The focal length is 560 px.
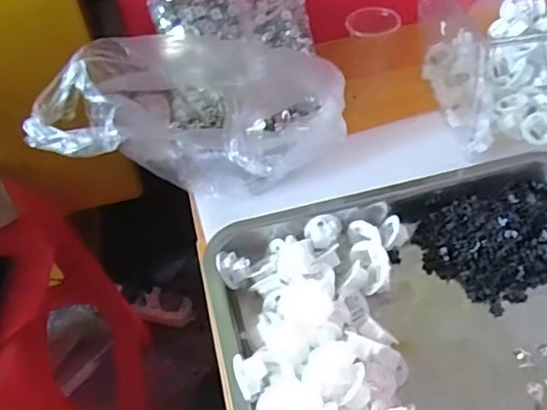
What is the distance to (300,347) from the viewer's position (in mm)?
418

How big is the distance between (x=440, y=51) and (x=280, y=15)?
0.20 meters

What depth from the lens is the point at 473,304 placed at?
483 mm

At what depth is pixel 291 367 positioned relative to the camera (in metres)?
0.41

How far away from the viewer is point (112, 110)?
0.48 m

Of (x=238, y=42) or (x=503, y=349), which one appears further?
(x=238, y=42)

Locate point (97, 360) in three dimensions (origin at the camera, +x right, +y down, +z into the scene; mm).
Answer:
(-396, 350, 1248)

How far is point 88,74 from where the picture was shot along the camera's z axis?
478 millimetres

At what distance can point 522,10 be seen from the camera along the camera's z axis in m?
0.66

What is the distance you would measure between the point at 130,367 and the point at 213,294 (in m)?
0.56

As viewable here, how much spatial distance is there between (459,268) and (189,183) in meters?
0.29

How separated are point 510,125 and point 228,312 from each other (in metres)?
0.37

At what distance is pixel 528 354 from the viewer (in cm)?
44.8

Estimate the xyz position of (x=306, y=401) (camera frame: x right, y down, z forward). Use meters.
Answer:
(0.023, 0.140, 0.396)

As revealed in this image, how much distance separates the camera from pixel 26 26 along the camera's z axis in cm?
156.7

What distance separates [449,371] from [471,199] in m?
0.17

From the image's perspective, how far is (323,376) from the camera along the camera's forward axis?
403 mm

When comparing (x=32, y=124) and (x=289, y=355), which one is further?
(x=32, y=124)

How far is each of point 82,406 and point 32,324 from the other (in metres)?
0.67

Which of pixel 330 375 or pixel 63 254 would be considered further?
pixel 63 254

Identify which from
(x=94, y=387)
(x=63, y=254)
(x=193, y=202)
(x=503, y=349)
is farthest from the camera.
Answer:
(x=94, y=387)

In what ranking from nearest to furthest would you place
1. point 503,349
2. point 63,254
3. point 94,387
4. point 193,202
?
point 503,349, point 193,202, point 63,254, point 94,387

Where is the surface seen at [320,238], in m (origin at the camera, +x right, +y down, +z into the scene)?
(0.043, 0.031, 0.513)
